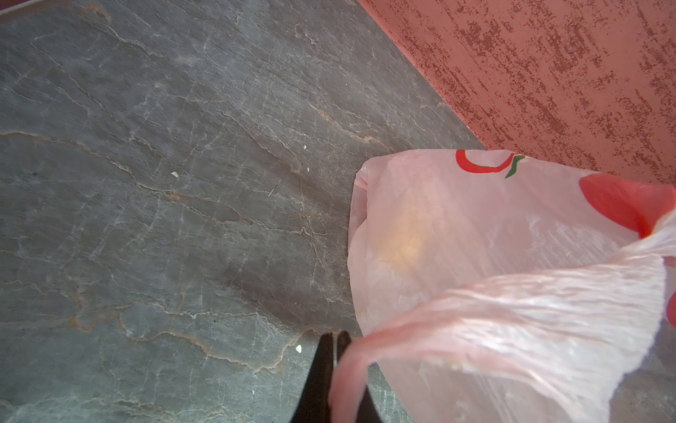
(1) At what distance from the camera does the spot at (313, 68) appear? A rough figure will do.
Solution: 0.35 m
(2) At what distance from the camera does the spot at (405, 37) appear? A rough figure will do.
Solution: 0.52 m
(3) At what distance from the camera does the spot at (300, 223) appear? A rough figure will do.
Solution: 0.27 m
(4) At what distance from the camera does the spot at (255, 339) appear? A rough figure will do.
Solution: 0.21 m
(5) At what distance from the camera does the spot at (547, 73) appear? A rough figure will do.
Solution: 0.47 m
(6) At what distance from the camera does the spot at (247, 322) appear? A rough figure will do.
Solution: 0.21 m
